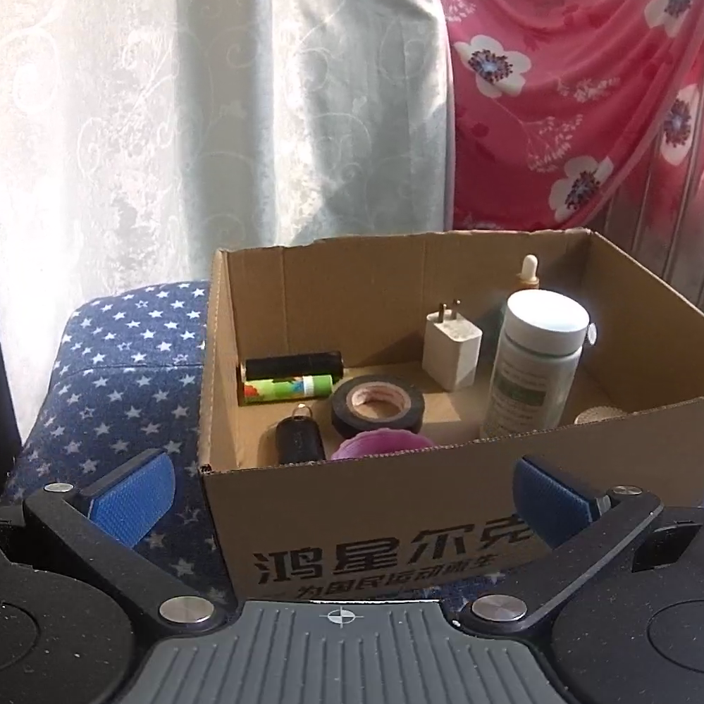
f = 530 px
A grasp on the white charger plug requires a jaw opening of about 4.3 cm.
The depth of the white charger plug is 37.7 cm.
The vector from the white charger plug seen at <453, 340> to the white-capped bottle seen at <543, 324> has a length of 10.2 cm.
Seen from the camera, the white-capped bottle lies at a depth of 28.1 cm.
